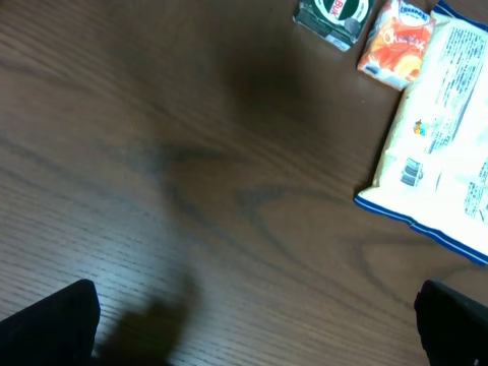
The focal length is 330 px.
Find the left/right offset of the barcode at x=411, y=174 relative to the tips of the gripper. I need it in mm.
141 to the right
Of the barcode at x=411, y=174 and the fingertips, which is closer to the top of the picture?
The barcode at x=411, y=174
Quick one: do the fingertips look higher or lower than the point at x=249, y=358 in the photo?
Higher
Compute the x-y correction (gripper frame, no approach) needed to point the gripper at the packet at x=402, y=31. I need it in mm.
136 to the right and 66 up
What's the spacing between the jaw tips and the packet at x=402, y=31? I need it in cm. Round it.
30
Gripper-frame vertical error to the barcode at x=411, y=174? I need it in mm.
50 down
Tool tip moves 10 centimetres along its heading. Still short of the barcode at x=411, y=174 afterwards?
Yes
